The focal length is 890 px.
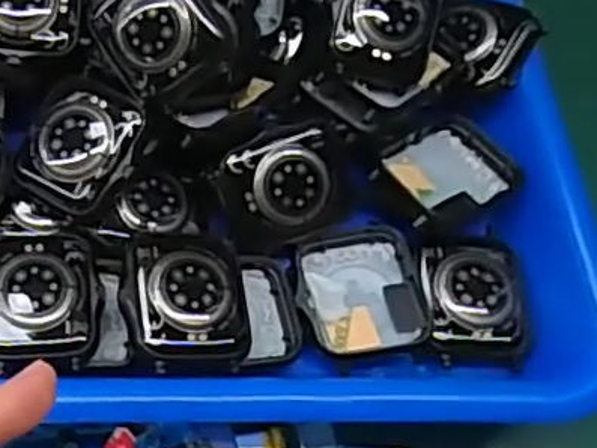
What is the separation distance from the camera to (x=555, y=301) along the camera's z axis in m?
0.308

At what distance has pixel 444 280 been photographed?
0.304m

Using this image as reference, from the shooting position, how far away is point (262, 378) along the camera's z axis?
278 mm

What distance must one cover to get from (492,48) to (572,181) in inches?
2.06

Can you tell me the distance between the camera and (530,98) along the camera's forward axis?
0.331 m

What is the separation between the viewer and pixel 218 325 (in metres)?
0.263

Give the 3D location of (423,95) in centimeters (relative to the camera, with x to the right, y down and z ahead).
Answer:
(3.8, -4.2, 31.1)

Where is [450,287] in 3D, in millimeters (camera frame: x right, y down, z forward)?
(44, 20, 303)

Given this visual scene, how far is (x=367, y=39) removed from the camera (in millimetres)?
308

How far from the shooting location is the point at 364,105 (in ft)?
1.014

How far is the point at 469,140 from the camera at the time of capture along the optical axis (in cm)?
32.8

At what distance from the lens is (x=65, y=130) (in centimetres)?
26.3

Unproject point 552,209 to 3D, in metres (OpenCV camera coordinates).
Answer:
(0.077, -0.005, 0.317)
